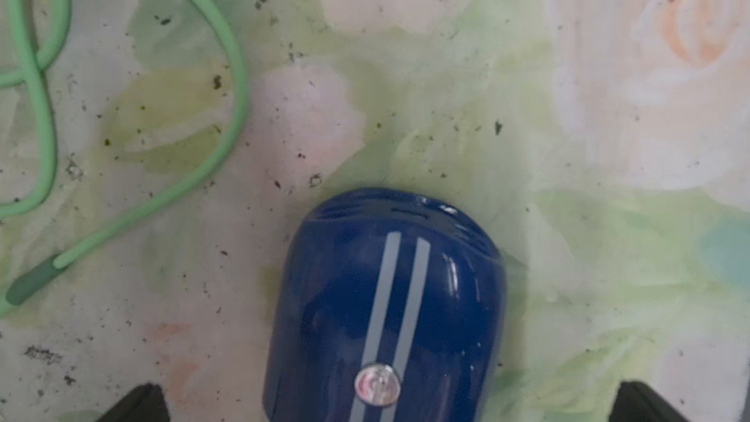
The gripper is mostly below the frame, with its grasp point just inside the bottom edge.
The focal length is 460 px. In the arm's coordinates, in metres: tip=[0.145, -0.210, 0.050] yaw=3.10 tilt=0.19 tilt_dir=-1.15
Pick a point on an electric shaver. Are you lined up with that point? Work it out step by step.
Electric shaver: pixel (385, 323)
Spot straight below the gripper: (398, 387)
Error right in the image ~ -0.003 m
Error up in the image ~ 0.014 m
Image right, in the arm's axes = (cos(yaw), sin(yaw)) = (cos(3.10), sin(3.10)) = (-0.999, 0.042)
Image up, in the arm's axes = (-sin(yaw), cos(yaw)) = (-0.042, -0.999)
Move = error right * image right + error up * image up = -0.003 * (-0.999, 0.042) + 0.014 * (-0.042, -0.999) = (0.002, -0.014) m
Goal = tip + move = (0.145, -0.210) + (0.002, -0.014) = (0.147, -0.224) m
Length of the move = sqrt(0.002**2 + (-0.014)**2) = 0.014 m
Lined up (within 0.02 m)? 0.014 < 0.02, so yes
